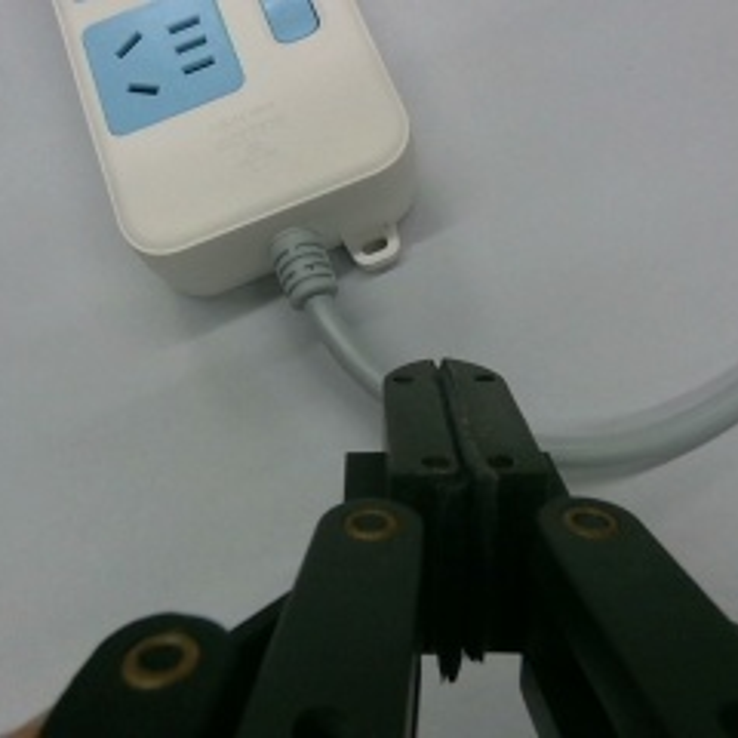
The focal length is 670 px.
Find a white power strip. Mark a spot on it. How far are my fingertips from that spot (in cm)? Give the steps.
Where the fingertips would meet: pixel (441, 413), depth ≈ 11.4 cm
White power strip: pixel (247, 115), depth ≈ 15.4 cm
Forward = object depth - fingertip depth = 15.4 - 11.4 = 4.0 cm
Right of the fingertips ≈ -4.1 cm
Down from the fingertips ≈ -6.6 cm
Distance = √(forward² + right² + down²) = √(4.0² + (-4.1)² + (-6.6)²) = 8.7 cm
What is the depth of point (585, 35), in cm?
18.6
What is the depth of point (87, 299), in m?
0.180
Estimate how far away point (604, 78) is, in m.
0.183
